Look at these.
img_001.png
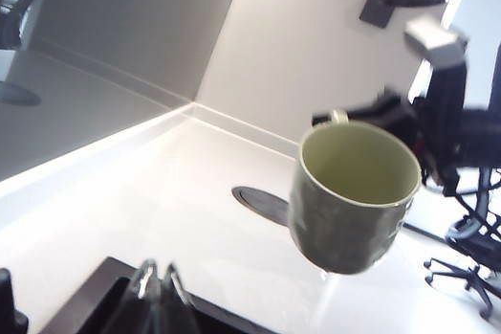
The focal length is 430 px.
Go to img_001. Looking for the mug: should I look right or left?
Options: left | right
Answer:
right
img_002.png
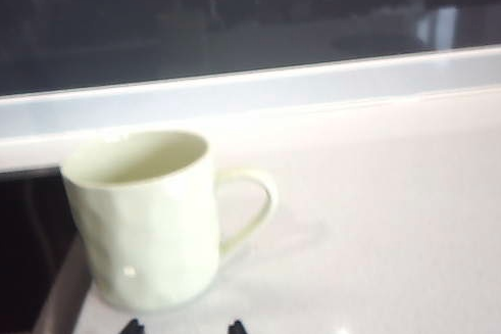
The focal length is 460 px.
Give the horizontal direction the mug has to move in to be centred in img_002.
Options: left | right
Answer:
right
